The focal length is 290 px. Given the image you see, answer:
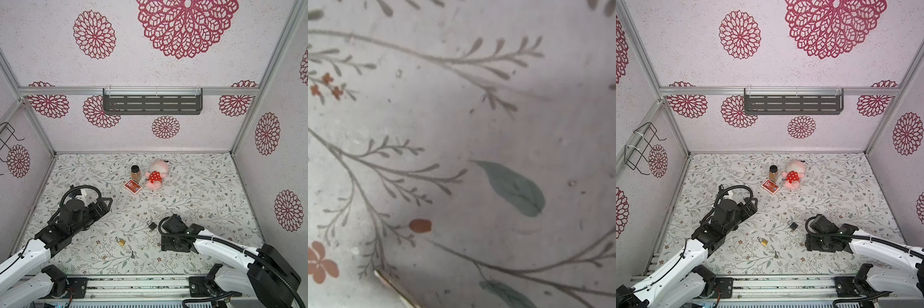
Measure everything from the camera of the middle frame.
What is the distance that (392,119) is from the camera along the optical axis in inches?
3.83

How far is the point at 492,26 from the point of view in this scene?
0.090 metres

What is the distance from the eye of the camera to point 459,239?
4.03 inches

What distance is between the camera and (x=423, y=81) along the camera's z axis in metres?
0.094

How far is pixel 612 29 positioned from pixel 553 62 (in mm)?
17

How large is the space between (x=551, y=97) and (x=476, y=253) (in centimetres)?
5.5

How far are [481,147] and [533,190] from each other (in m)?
0.022

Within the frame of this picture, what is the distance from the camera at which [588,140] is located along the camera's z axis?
9.3cm

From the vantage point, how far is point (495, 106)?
0.094m

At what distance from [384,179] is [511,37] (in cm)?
6.0

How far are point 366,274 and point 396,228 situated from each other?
23 mm

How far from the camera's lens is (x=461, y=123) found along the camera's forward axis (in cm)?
9.6

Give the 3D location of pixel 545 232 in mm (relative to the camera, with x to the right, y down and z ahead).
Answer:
(27, 25, 99)

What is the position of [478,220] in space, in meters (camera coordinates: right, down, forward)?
(0.005, 0.022, 0.101)

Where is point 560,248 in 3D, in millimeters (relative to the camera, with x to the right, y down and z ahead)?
(32, 30, 100)

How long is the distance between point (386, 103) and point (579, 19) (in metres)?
0.062

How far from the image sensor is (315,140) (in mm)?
101

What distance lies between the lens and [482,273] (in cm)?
10.4
